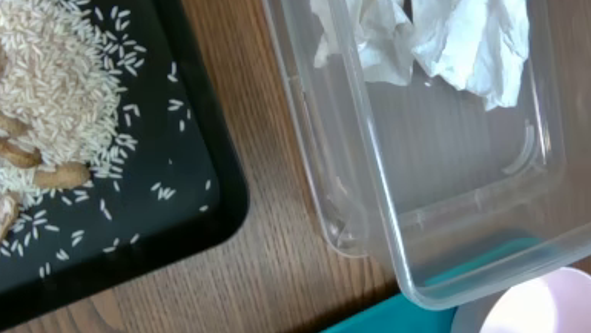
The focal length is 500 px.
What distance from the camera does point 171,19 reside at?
27.9 cm

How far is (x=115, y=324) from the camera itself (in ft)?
0.936

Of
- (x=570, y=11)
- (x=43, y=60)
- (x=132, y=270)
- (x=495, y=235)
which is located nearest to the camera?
(x=43, y=60)

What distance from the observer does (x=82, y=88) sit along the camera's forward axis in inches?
10.44

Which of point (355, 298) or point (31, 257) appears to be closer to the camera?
point (31, 257)

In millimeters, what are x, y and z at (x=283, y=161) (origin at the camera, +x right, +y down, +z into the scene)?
(-7, -2, 306)

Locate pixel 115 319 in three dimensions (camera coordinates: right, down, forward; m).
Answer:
(-0.101, 0.087, 0.285)

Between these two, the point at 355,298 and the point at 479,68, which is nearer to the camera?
the point at 479,68

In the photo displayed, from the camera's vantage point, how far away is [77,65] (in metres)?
0.264

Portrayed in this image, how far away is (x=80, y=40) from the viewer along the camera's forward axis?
26.6cm

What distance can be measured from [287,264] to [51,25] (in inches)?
7.20

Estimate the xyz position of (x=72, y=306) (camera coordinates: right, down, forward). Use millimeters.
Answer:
(-122, 77, 278)

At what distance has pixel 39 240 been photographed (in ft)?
0.884

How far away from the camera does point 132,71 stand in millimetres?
277

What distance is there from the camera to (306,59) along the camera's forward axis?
0.967 feet

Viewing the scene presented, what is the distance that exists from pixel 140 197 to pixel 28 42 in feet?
0.306

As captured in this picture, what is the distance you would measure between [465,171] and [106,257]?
0.234 m

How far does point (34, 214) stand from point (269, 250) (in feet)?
0.424

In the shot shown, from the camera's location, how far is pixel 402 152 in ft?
1.066

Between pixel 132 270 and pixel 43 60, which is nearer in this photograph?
pixel 43 60

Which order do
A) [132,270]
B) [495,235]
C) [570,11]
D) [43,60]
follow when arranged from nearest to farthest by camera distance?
[43,60], [132,270], [570,11], [495,235]

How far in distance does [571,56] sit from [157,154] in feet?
0.883

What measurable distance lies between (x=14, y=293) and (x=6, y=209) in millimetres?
46
